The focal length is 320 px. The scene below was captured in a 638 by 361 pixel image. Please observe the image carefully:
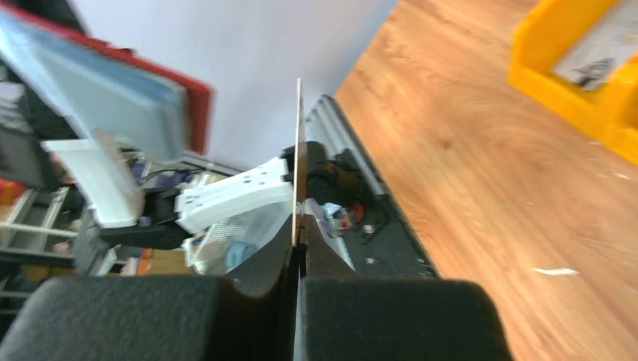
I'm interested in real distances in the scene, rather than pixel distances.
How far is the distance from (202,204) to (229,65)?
334mm

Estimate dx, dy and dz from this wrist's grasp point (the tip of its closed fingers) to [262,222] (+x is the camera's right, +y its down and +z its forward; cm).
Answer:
(-13.9, 10.0, 72.5)

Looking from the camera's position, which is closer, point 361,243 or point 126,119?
point 126,119

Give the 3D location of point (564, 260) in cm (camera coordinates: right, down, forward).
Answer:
(24.2, 8.0, 31.1)

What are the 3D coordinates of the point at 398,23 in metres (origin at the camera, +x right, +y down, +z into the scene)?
(0.161, -0.303, 0.630)

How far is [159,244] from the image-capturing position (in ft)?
1.70

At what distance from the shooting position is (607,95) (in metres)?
0.26

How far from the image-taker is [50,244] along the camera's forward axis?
3532mm

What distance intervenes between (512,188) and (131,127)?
15.11 inches

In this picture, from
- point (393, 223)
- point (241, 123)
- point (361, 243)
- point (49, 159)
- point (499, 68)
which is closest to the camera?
point (499, 68)

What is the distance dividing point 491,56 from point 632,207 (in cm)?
25.1

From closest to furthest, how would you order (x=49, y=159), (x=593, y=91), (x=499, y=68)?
(x=593, y=91), (x=499, y=68), (x=49, y=159)

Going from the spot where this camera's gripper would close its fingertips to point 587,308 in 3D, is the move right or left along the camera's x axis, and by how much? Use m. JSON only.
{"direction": "right", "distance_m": 0.249}

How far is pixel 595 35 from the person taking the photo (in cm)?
33.5

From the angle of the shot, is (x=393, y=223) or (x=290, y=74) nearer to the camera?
(x=393, y=223)

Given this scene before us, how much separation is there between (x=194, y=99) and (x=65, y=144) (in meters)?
0.33

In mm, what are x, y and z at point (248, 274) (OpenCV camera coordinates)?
(-16, 23, 78)

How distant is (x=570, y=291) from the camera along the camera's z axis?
301 mm

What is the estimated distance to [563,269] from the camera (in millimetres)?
309

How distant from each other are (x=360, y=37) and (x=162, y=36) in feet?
1.34

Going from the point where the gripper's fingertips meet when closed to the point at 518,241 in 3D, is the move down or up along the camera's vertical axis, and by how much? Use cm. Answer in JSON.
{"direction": "down", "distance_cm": 4.8}

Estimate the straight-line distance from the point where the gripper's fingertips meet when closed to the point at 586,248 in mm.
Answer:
304

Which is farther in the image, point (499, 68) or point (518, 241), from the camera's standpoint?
point (499, 68)

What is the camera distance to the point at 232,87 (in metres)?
0.72

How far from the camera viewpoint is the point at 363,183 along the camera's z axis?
22.52 inches

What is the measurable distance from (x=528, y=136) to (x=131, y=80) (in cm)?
40.1

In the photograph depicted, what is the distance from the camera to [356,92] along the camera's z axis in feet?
2.24
